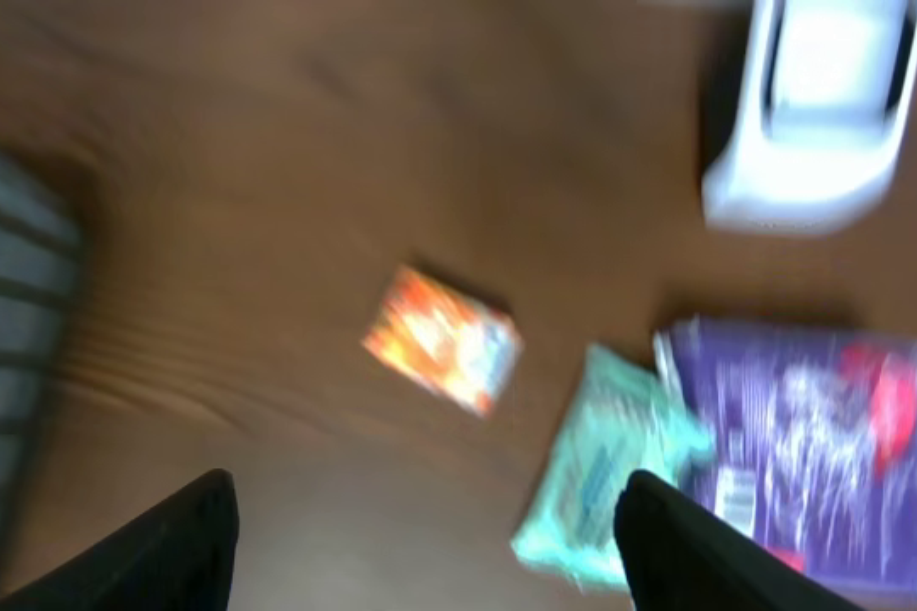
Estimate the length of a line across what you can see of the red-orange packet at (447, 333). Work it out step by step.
True size ≈ 5.5 cm
Edges: (423, 383), (466, 297)
Size in pixels = √((466 − 423)² + (383 − 297)²) = 96 px
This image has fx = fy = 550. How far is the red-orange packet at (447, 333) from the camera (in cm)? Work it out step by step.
Distance from the camera = focal length × true size ÷ size in pixels = 550 × 5.5 ÷ 96 = 31.5 cm
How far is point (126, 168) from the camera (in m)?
0.37
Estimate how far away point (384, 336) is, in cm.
31.8
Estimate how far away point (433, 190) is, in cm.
36.1
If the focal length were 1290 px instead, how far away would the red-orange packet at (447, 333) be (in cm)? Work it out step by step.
Distance from the camera = focal length × true size ÷ size in pixels = 1290 × 5.5 ÷ 96 = 73.9 cm
